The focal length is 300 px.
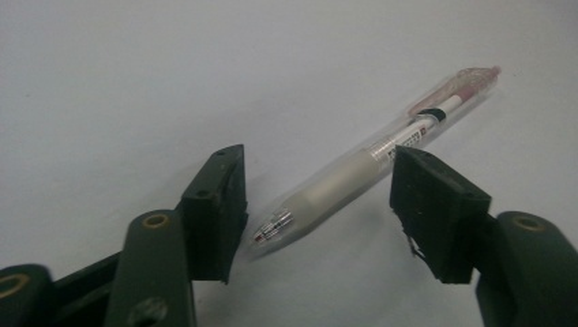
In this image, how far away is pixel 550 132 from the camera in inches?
5.54

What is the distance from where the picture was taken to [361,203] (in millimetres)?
113

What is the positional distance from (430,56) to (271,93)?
0.306ft

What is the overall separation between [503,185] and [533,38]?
0.12m

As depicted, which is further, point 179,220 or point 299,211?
point 299,211

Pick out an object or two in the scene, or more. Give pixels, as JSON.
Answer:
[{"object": "clear pen", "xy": [371, 164]}]

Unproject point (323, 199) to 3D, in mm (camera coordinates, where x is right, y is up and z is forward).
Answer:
(13, -13, 108)

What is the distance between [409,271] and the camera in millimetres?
101

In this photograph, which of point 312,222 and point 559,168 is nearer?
point 312,222

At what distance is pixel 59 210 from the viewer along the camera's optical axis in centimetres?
10.3

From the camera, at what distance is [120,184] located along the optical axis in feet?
0.36

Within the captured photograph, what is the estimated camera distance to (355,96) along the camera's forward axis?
0.14 meters

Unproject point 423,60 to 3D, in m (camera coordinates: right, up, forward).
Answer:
(0.073, 0.056, 0.161)

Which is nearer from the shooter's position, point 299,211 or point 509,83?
point 299,211

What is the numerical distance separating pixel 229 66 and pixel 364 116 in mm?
70

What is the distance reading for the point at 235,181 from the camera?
3.21 inches

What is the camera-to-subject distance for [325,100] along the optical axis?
139mm

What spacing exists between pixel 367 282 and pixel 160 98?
4.46 inches
